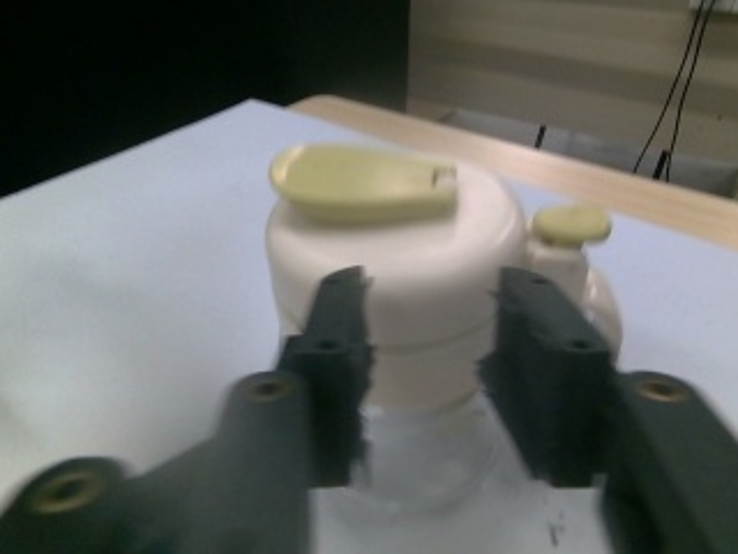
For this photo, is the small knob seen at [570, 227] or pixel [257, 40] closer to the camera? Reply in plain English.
Of the small knob seen at [570, 227] and pixel [257, 40], nearest the camera position is the small knob seen at [570, 227].
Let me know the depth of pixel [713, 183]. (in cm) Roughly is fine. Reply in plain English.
Pixel [713, 183] lies at roughly 134 centimetres from the camera.
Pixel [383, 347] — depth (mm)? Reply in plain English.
From the viewpoint of this photo, pixel [383, 347] is 130 millimetres away.
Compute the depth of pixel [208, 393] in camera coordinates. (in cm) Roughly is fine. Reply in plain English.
The range from the camera to pixel [208, 393] is 24 centimetres.
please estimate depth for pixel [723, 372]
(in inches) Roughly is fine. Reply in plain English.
Along the camera's viewing axis, pixel [723, 372] is 9 inches out.
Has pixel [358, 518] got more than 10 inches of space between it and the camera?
no
